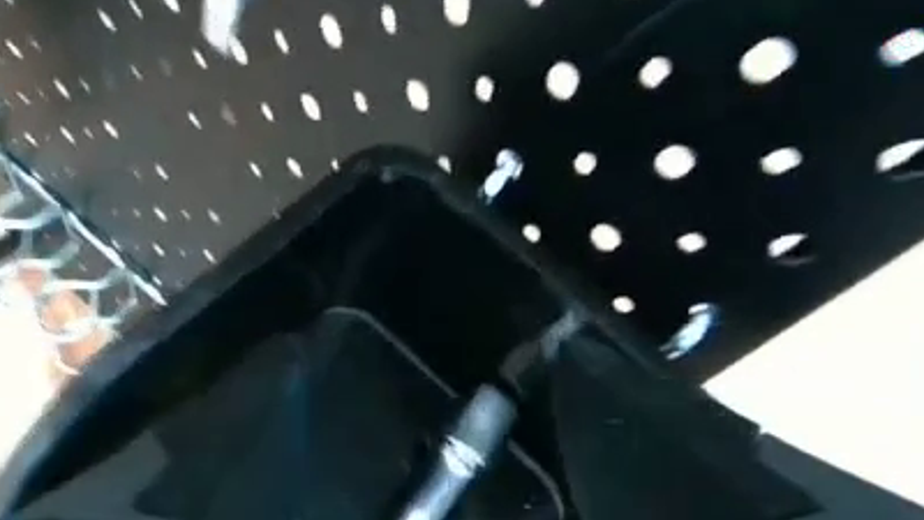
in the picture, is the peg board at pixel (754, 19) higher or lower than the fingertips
Higher.
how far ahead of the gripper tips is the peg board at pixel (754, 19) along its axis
~0.021 m.
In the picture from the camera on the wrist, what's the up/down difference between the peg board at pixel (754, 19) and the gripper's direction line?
0.048 m up.
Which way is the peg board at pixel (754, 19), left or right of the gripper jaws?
Right.
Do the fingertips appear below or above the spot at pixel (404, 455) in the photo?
Above.
